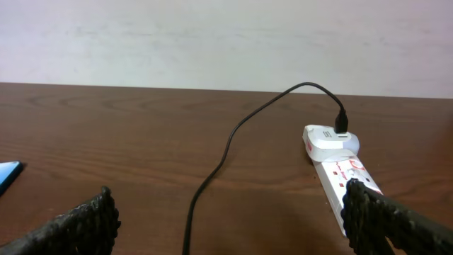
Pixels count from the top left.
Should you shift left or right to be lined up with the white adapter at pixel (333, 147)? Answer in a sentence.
In this image, the white adapter sits on the gripper's right.
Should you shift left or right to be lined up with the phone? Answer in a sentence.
In this image, the phone sits on the gripper's left.
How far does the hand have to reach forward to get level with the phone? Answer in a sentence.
The approach-axis offset between the TCP and the phone is 0.206 metres.
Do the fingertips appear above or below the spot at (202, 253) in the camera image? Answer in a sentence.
In the camera image, the fingertips are above the spot at (202, 253).
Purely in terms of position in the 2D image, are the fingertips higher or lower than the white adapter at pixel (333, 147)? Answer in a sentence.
In the 2D image, the fingertips appear lower than the white adapter at pixel (333, 147).
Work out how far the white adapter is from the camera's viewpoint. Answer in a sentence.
The white adapter has a depth from the camera of 0.319 metres.
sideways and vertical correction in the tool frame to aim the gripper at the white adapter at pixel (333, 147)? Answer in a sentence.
To center the white adapter at pixel (333, 147) on the tool axis, the gripper moves 0.150 metres to the right and 0.088 metres down.
